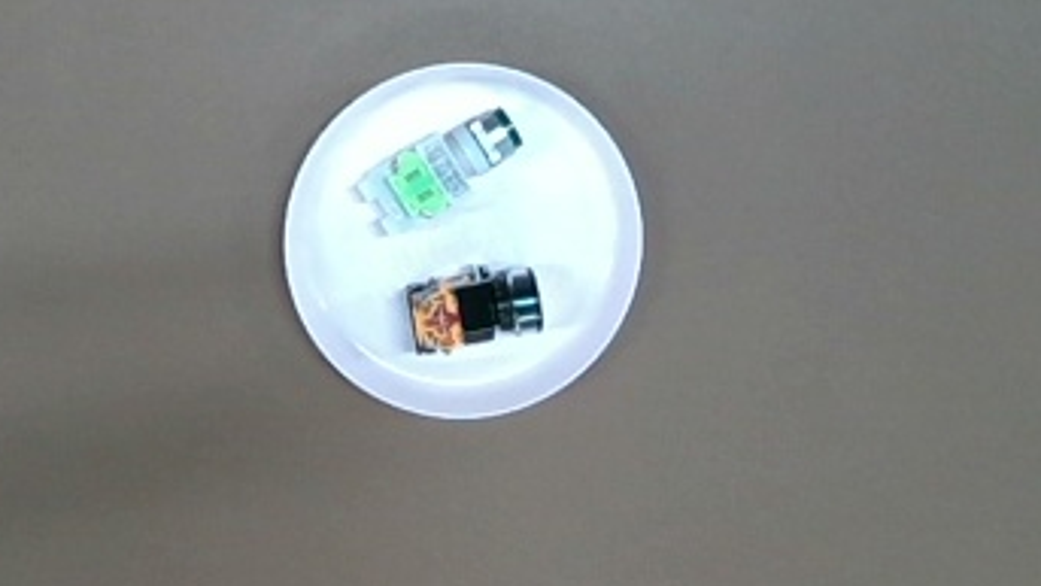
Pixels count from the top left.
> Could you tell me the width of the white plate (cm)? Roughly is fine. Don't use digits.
eighteen centimetres
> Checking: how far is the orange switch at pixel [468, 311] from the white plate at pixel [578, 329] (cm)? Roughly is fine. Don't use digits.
seven centimetres
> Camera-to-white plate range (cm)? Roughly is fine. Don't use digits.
sixty-two centimetres
